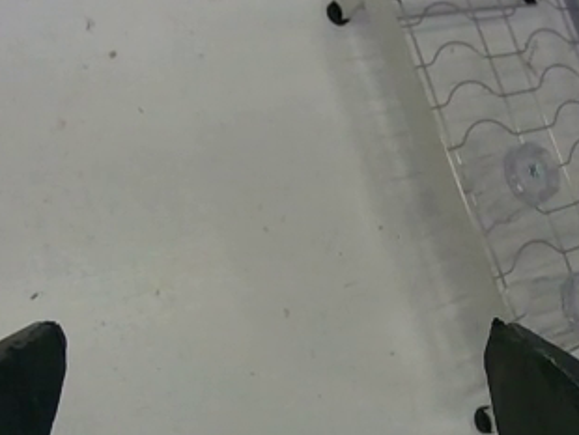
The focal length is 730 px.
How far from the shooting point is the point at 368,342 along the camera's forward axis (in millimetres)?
579

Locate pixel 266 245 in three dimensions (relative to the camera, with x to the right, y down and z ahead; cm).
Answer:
(-1.8, 2.2, 56.1)

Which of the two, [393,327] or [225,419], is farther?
[393,327]

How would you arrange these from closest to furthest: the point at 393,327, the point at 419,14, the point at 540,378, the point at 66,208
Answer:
the point at 540,378, the point at 66,208, the point at 393,327, the point at 419,14

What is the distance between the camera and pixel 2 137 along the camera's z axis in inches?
19.42

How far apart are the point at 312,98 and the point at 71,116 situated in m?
0.203

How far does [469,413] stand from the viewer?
605 millimetres

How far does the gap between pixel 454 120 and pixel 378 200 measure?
9.5 cm

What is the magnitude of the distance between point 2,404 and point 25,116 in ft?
1.374

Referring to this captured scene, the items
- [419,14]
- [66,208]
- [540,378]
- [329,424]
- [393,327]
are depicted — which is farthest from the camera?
[419,14]

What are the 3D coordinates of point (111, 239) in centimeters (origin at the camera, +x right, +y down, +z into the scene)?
(-12.3, 1.6, 50.7)

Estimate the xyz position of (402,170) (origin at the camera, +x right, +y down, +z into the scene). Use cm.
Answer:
(10.0, -4.1, 64.4)

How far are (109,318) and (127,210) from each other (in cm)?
7.8

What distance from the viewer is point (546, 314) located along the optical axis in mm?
547

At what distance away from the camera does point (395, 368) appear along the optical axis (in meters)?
0.584

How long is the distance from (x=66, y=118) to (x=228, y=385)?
0.220 meters

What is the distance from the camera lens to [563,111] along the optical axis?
2.274 ft

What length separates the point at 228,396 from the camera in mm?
513

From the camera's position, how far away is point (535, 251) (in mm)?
625

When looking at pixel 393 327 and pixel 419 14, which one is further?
pixel 419 14

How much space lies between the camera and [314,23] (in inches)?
25.40

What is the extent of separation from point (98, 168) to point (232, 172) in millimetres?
103

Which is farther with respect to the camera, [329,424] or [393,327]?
[393,327]
